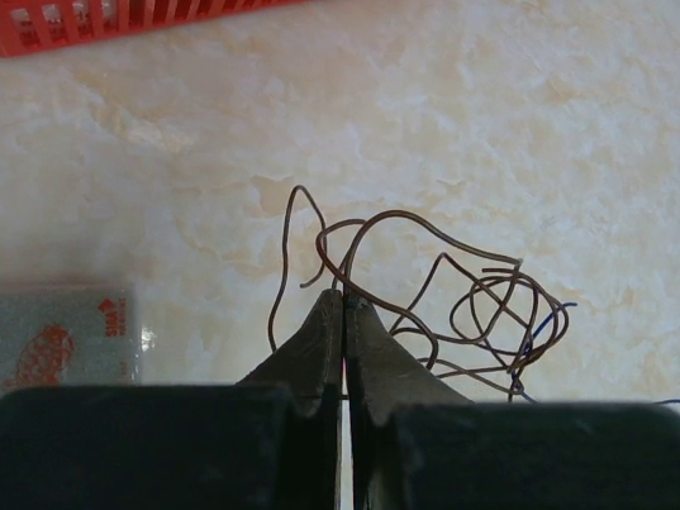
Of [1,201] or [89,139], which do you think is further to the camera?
[89,139]

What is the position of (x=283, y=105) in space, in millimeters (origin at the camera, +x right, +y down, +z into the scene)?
(-40, -106, 347)

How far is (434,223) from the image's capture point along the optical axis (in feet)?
1.262

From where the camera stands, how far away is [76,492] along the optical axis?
31mm

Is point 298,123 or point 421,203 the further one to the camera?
point 421,203

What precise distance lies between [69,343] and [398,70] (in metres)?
0.306

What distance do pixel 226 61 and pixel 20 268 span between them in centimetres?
18.3

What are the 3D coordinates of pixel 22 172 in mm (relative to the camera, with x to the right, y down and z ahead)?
(-177, -46, 273)

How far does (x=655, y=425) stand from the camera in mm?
33

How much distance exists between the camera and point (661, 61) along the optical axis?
1.842 ft

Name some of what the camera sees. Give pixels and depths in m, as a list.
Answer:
- grey packet [27, 352]: 0.237 m

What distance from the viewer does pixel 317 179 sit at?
1.144 ft

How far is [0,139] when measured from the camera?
0.889ft

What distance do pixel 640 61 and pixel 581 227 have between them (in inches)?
9.49

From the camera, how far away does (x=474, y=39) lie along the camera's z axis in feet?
1.440

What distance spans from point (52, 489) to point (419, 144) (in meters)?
0.384

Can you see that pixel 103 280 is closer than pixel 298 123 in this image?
Yes

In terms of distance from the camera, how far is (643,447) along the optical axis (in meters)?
0.032
